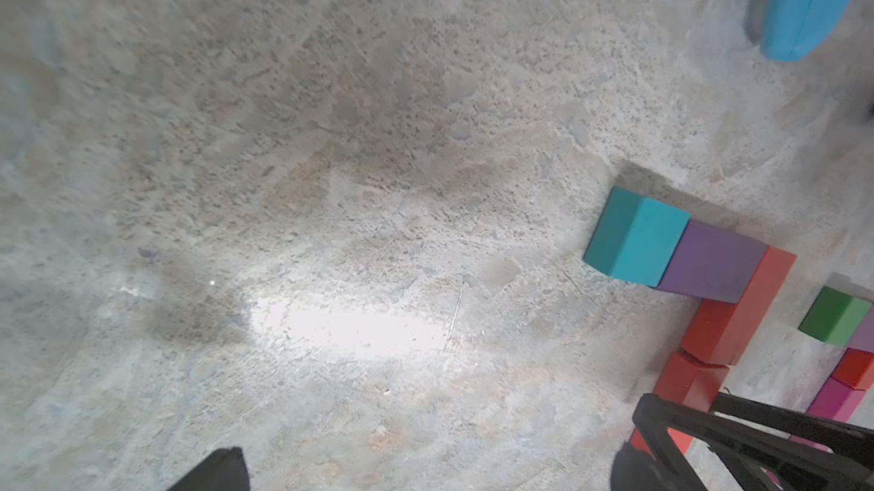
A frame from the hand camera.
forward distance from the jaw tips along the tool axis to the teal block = 6.5 centimetres
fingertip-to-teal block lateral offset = 7.5 centimetres right
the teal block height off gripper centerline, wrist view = 2.2 centimetres up
